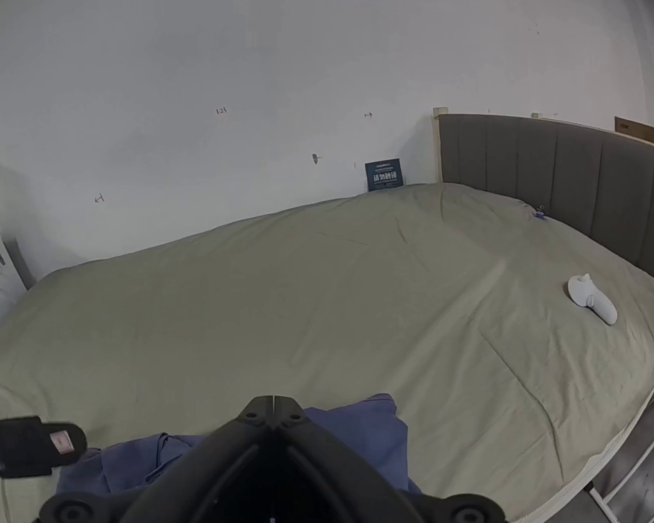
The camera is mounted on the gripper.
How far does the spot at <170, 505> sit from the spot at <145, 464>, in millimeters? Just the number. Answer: 338
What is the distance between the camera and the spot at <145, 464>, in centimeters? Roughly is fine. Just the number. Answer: 24
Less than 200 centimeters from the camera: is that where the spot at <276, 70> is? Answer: yes
